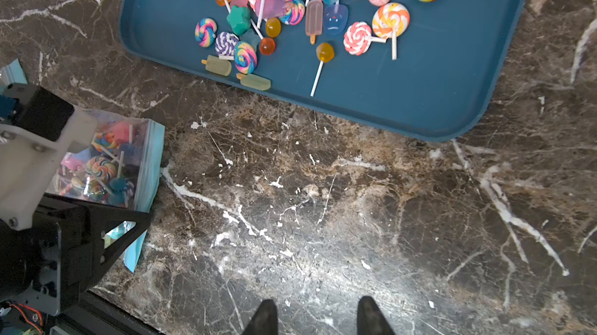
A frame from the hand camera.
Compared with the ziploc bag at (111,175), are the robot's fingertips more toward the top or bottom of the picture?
The robot's fingertips are closer to the bottom edge than the ziploc bag at (111,175).
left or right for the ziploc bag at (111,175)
The ziploc bag at (111,175)? left.
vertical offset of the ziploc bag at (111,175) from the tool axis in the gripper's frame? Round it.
Move 4 centimeters down.
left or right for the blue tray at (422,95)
The blue tray at (422,95)? right.
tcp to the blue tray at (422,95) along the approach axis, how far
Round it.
Approx. 14 centimeters.
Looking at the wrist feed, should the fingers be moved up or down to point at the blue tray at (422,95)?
Up in the wrist-cam view.
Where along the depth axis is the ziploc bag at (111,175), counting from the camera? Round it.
Close to 28 centimeters.
